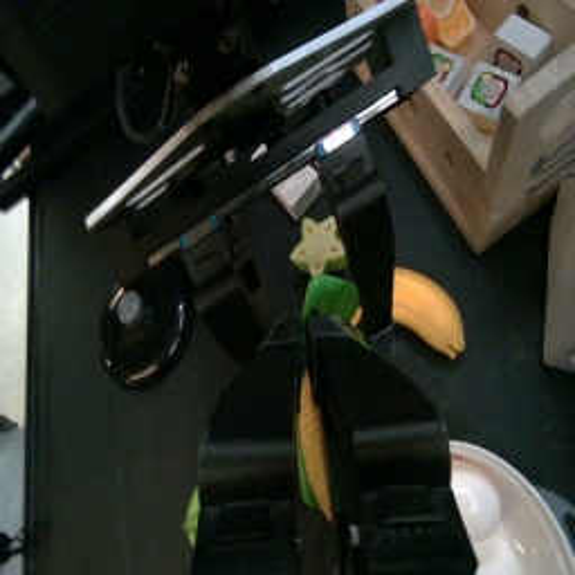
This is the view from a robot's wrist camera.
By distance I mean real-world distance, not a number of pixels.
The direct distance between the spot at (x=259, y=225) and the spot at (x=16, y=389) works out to 34.7 centimetres.
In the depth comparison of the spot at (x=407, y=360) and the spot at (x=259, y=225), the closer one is the spot at (x=407, y=360).
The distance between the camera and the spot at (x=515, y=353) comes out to 29.0 centimetres.
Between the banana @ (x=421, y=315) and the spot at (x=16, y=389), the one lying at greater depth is the spot at (x=16, y=389).
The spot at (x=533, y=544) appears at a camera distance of 22.5 centimetres.
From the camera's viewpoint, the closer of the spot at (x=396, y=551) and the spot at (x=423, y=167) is the spot at (x=396, y=551).
